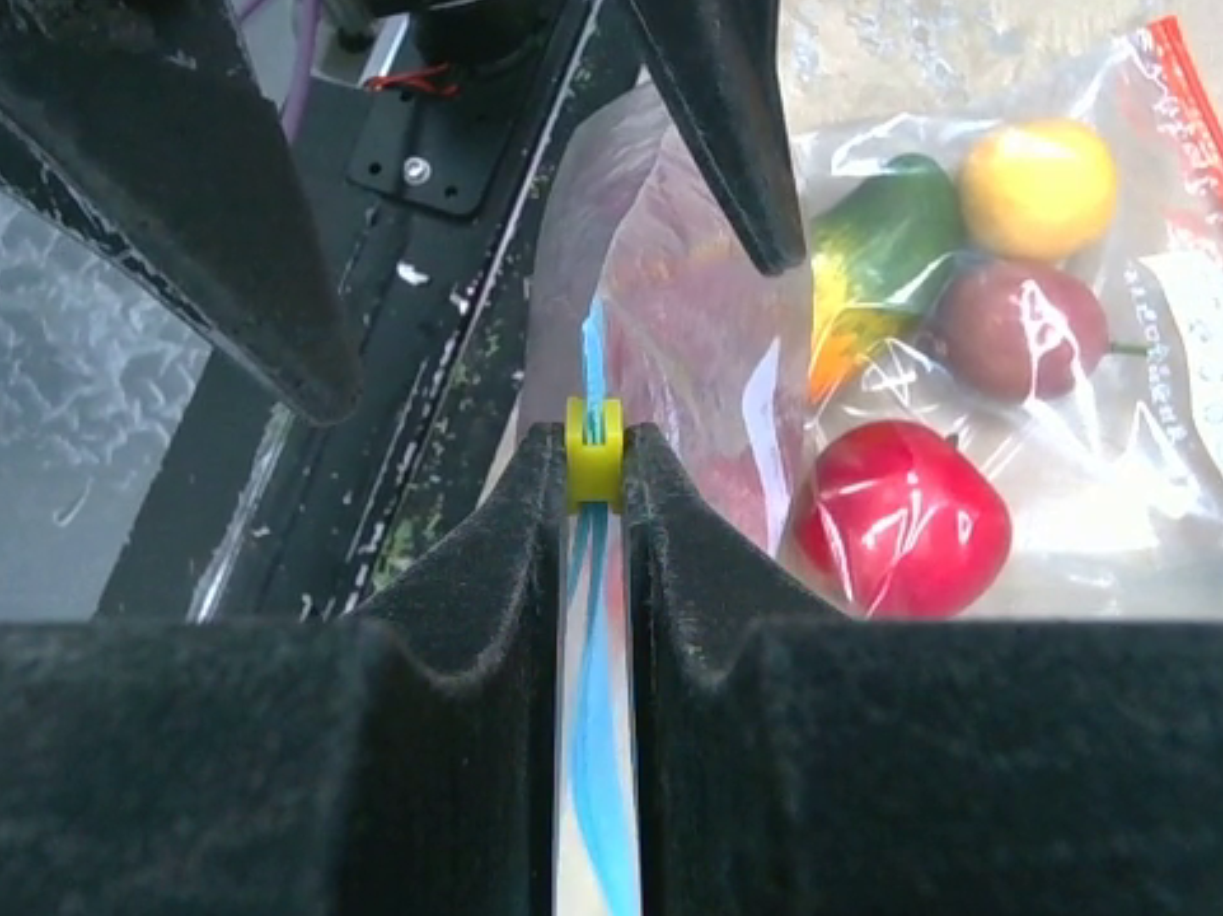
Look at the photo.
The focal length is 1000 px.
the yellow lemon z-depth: 16 in
